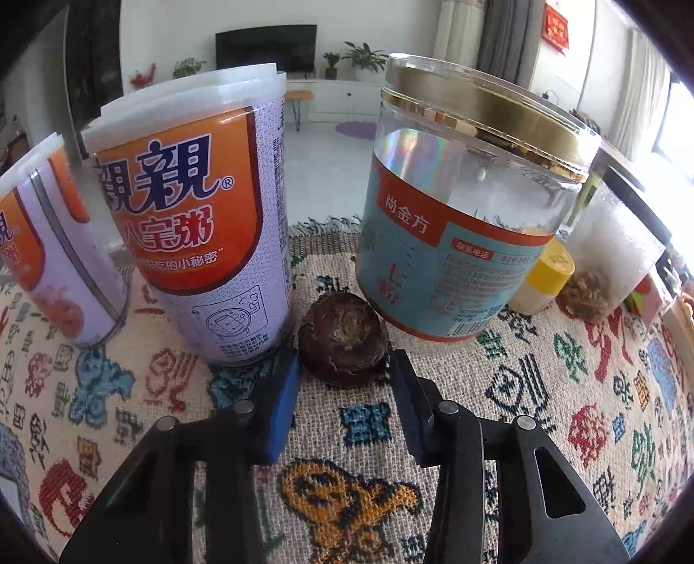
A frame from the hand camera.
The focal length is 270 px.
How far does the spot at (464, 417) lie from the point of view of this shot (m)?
0.070 m
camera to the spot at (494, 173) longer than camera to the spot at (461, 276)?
no
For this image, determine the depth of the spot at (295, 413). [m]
0.110 m
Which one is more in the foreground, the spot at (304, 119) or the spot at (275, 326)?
the spot at (275, 326)
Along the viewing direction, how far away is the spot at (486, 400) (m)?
0.119 m
